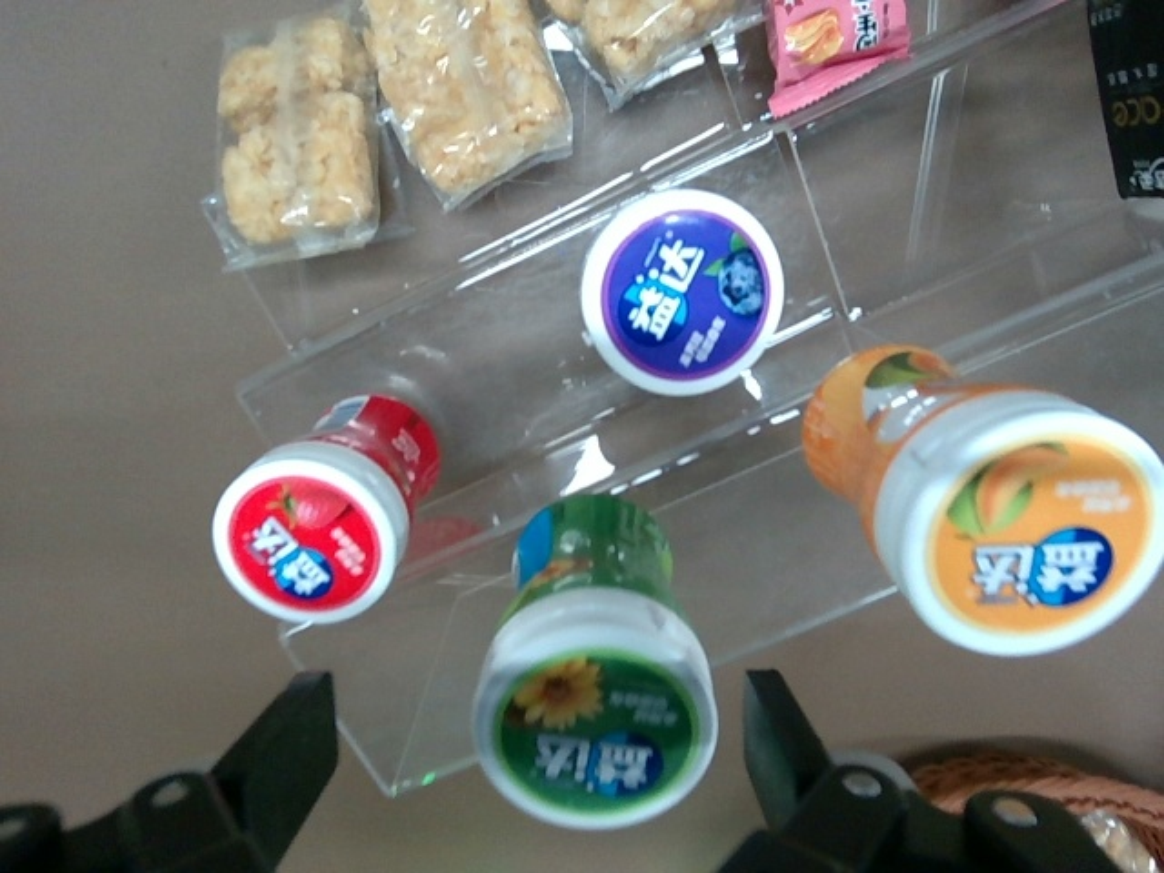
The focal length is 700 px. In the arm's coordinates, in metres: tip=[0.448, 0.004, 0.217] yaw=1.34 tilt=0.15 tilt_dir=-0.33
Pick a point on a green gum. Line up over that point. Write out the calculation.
Green gum: at (595, 699)
Where the gripper would land: (546, 678)
Offset right in the image ≈ 0.011 m
Offset up in the image ≈ -0.003 m
Image right, in the arm's axes = (cos(yaw), sin(yaw)) = (cos(1.34), sin(1.34)) = (0.229, 0.973)
Image up, in the arm's axes = (-sin(yaw), cos(yaw)) = (-0.973, 0.229)
Move = offset right × image right + offset up × image up = 0.011 × (0.229, 0.973) + (-0.003) × (-0.973, 0.229) = (0.005, 0.010) m
New position = tip + move = (0.448, 0.004) + (0.005, 0.010) = (0.453, 0.014) m
Distance to move = √(0.005² + 0.010²) = 0.011 m
Lined up to begin with (within 0.02 m)? 0.011 < 0.02, so yes
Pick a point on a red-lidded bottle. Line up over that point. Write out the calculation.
Red-lidded bottle: at (319, 528)
Where the gripper would land: (546, 678)
Offset right in the image ≈ -0.071 m
Offset up in the image ≈ 0.013 m
Image right, in the arm's axes = (cos(yaw), sin(yaw)) = (cos(1.34), sin(1.34)) = (0.229, 0.973)
Image up, in the arm's axes = (-sin(yaw), cos(yaw)) = (-0.973, 0.229)
Move = offset right × image right + offset up × image up = -0.071 × (0.229, 0.973) + 0.013 × (-0.973, 0.229) = (-0.029, -0.066) m
New position = tip + move = (0.448, 0.004) + (-0.029, -0.066) = (0.419, -0.062) m
Distance to move = √((-0.029)² + (-0.066)²) = 0.072 m
Lined up to begin with (within 0.02 m)? 0.072 ≥ 0.02, so no
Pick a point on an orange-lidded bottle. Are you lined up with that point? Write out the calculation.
Orange-lidded bottle: at (1001, 519)
Where the gripper would land: (546, 678)
Offset right in the image ≈ 0.094 m
Offset up in the image ≈ 0.038 m
Image right, in the arm's axes = (cos(yaw), sin(yaw)) = (cos(1.34), sin(1.34)) = (0.229, 0.973)
Image up, in the arm's axes = (-sin(yaw), cos(yaw)) = (-0.973, 0.229)
Move = offset right × image right + offset up × image up = 0.094 × (0.229, 0.973) + 0.038 × (-0.973, 0.229) = (-0.015, 0.100) m
New position = tip + move = (0.448, 0.004) + (-0.015, 0.100) = (0.433, 0.104) m
Distance to move = √((-0.015)² + 0.100²) = 0.101 m
Lined up (within 0.02 m)? 0.101 ≥ 0.02, so no
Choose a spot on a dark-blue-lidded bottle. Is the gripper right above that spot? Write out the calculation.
Dark-blue-lidded bottle: at (682, 293)
Where the gripper would land: (546, 678)
Offset right in the image ≈ 0.036 m
Offset up in the image ≈ 0.078 m
Image right, in the arm's axes = (cos(yaw), sin(yaw)) = (cos(1.34), sin(1.34)) = (0.229, 0.973)
Image up, in the arm's axes = (-sin(yaw), cos(yaw)) = (-0.973, 0.229)
Move = offset right × image right + offset up × image up = 0.036 × (0.229, 0.973) + 0.078 × (-0.973, 0.229) = (-0.068, 0.053) m
New position = tip + move = (0.448, 0.004) + (-0.068, 0.053) = (0.380, 0.057) m
Distance to move = √((-0.068)² + 0.053²) = 0.086 m
Lined up (within 0.02 m)? 0.086 ≥ 0.02, so no
